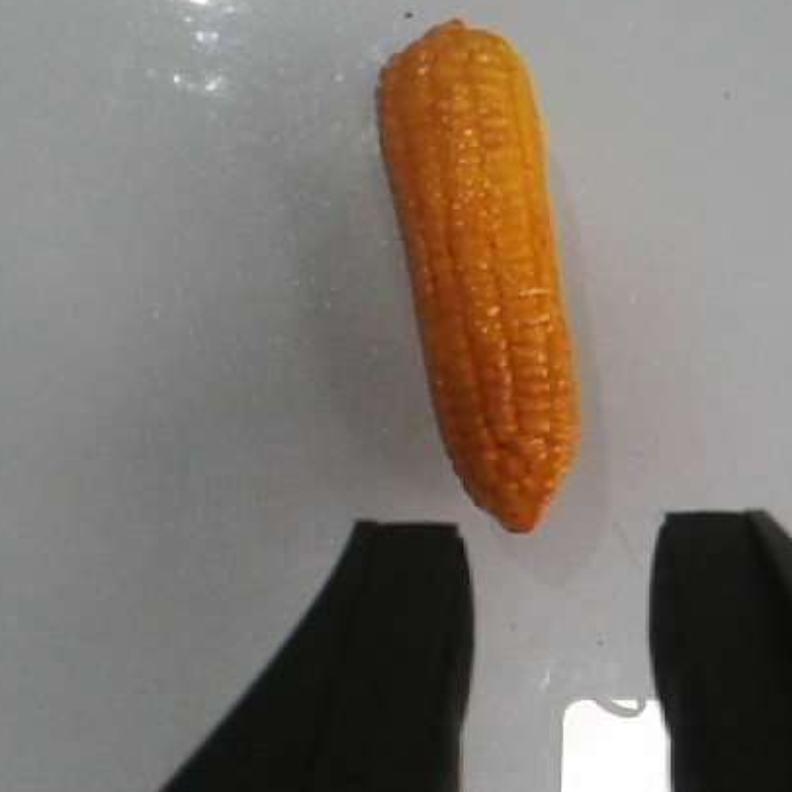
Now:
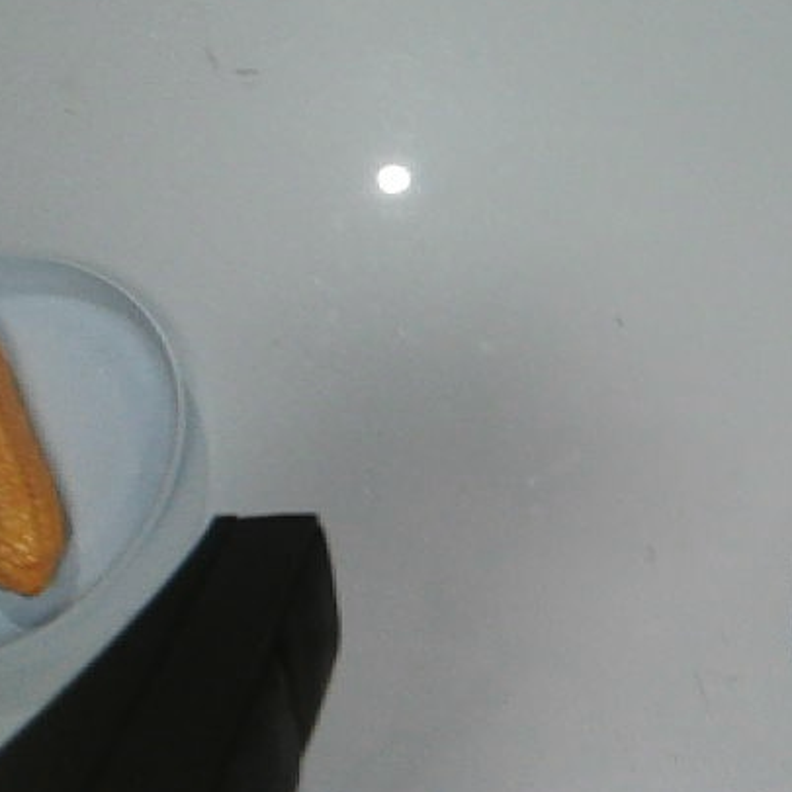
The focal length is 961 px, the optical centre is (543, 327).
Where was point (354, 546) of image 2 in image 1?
[55, 429]
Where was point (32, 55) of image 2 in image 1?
out of view
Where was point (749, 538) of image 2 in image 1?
[652, 298]
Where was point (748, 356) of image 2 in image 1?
[610, 33]
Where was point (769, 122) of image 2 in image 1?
out of view
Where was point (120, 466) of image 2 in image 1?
out of view
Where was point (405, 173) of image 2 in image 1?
out of view
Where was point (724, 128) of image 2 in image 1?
out of view
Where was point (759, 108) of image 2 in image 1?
out of view
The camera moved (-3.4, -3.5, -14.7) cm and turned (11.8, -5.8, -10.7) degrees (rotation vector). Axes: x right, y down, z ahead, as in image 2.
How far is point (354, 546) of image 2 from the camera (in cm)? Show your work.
Match in image 1: (55, 429)
Lens distortion: small
Without the rotation = (55, 429) rotated by (-11.8, 5.8, 10.7) degrees = (129, 541)
Parallax in x = 129 − 354 = -225 px
Pixels from centre = 129 − 543 = -414 px
Depth = (focal length × move right − pixels from centre × move ahead) / parallax = (961 × (-3.4) − (-414) × (-14.7)) / (-225) = (-3267.4 − 6085.8) / (-225) = -9353.2 / (-225) = 41.6 cm
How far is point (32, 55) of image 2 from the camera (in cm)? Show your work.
Match in image 1: out of view, so can't triangulate
Depth by eye ≈ 51.3 cm
